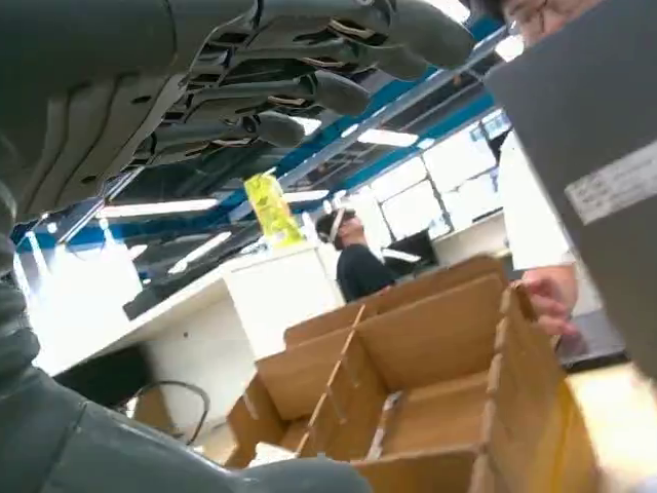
How far is the spot at pixel (436, 440) from me, looking through this camera (mm)? No need to be exact. Just the number.

233

Out of the spot at pixel (255, 443) and the spot at pixel (475, 286), which is closer in?

spot at pixel (475, 286)

In this picture, how far from the camera is the spot at pixel (498, 317) (mm)? No need to be exact. Just the number.

242

Let me know the depth of the spot at pixel (472, 270). Use mm. No need to be exact. Just the number.

266

How far away does the spot at pixel (250, 451) sit from the point where this was shot (mm)? No need to be exact. Just the number.

310

Distance, the spot at pixel (472, 270) to the spot at pixel (475, 286) (mm)? No need to be exact. Just the number.

25

